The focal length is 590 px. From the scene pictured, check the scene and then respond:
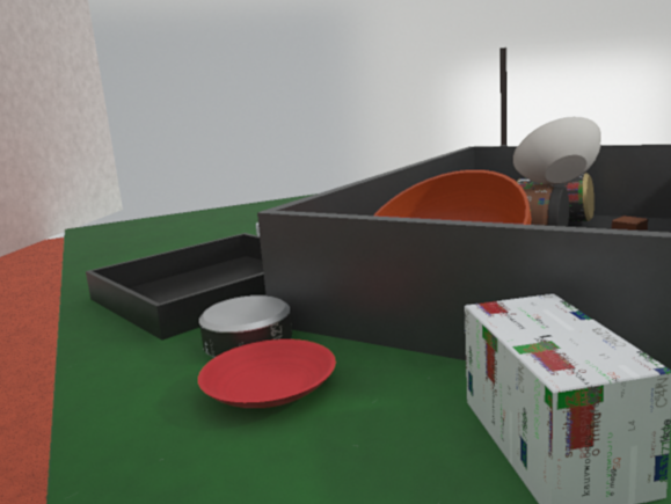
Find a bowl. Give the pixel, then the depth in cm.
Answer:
[559, 150], 75.3 cm

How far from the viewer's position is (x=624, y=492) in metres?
0.317

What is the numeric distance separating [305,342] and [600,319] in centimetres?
24.4

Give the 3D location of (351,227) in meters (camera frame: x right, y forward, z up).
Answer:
(0.015, 0.533, 0.022)

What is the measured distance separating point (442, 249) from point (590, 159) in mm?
398

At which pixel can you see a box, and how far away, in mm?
(569,404), 298 mm

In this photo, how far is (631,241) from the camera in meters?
0.407

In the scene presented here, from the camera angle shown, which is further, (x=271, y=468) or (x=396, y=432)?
(x=396, y=432)

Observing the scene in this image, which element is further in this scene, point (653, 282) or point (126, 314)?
point (126, 314)

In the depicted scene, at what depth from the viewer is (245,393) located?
477 mm

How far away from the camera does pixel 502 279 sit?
467mm

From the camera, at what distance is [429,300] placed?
0.509 m

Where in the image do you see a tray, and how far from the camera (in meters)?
(179,282), 0.786 meters

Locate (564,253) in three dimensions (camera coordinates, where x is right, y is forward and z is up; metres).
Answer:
(0.172, 0.434, -0.001)

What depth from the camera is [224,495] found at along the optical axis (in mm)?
364

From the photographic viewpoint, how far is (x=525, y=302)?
413mm

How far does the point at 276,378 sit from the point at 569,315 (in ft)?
0.790

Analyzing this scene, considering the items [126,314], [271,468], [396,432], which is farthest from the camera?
[126,314]

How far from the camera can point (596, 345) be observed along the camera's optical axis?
1.110ft

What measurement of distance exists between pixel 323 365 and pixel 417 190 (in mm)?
270
